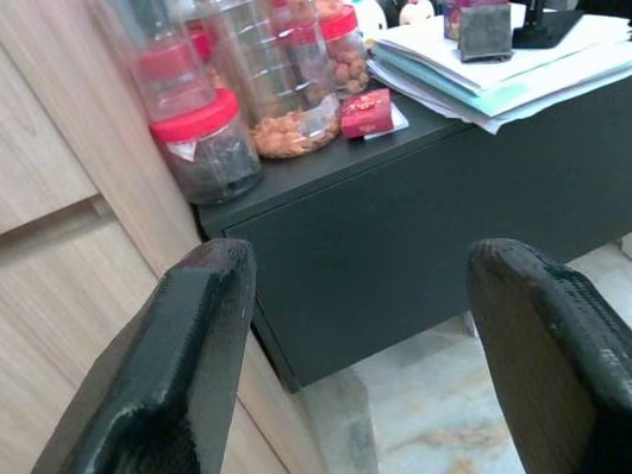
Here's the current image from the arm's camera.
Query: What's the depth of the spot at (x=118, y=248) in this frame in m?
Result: 0.332 metres
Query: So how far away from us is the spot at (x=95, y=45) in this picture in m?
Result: 0.422 metres
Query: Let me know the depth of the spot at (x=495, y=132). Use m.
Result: 0.576 metres
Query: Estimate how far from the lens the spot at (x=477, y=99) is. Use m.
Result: 0.517 metres
